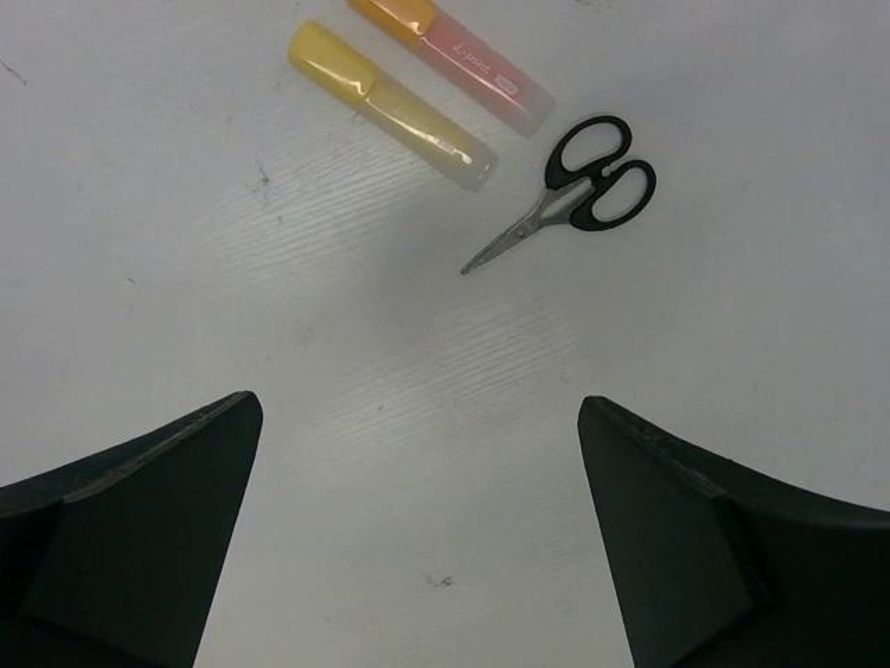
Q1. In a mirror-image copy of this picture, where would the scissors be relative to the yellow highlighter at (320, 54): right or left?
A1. Left.

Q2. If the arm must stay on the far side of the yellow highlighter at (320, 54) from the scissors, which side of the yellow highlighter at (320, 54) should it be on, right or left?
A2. Left.

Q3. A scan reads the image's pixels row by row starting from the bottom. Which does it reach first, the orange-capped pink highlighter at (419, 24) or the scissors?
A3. The scissors.

